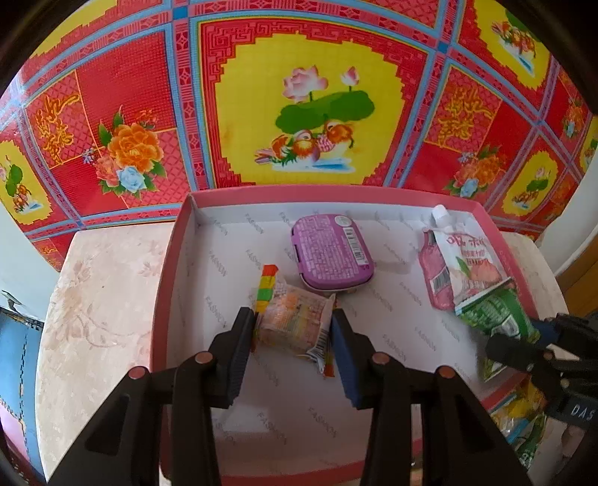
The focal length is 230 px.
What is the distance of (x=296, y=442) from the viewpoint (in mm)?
90

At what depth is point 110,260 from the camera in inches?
5.67

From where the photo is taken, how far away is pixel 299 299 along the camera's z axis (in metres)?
0.117

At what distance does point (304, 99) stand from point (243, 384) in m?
0.162

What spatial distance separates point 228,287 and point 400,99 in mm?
164

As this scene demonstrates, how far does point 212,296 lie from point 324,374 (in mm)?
81

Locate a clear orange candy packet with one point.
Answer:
(295, 322)

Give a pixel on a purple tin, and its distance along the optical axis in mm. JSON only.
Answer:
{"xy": [331, 251], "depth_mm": 141}

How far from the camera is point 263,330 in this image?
106 mm

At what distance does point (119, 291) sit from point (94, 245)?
66 mm

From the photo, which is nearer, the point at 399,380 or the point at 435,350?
the point at 399,380

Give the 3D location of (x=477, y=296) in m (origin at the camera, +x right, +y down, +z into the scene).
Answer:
(0.127, 0.029, 0.112)

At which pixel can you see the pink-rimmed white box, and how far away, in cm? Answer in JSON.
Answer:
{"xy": [176, 239], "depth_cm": 12.7}

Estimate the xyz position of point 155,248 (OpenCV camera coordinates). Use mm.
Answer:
(-104, -4, 155)

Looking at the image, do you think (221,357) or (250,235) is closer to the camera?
(221,357)

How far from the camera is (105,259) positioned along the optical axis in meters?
0.144

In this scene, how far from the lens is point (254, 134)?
0.413 ft

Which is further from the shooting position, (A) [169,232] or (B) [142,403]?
(A) [169,232]

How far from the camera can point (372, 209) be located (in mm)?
179

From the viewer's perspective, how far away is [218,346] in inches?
3.37
